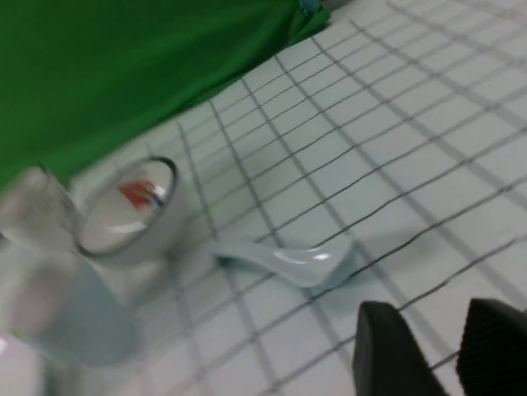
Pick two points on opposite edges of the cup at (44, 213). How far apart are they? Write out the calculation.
True size ≈ 7.1 cm
Edge pixels: (15, 243), (66, 192)
Size in the image = √((66 − 15)² + (243 − 192)²) = 72 px
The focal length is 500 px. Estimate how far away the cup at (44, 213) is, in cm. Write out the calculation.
Distance = focal length × true size ÷ size in the image = 500 × 7.1 ÷ 72 = 49.3 cm
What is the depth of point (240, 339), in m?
0.340
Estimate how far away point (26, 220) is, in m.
0.486
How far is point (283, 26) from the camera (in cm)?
61.8
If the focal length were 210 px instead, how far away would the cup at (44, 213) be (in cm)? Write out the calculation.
Distance = focal length × true size ÷ size in the image = 210 × 7.1 ÷ 72 = 20.7 cm
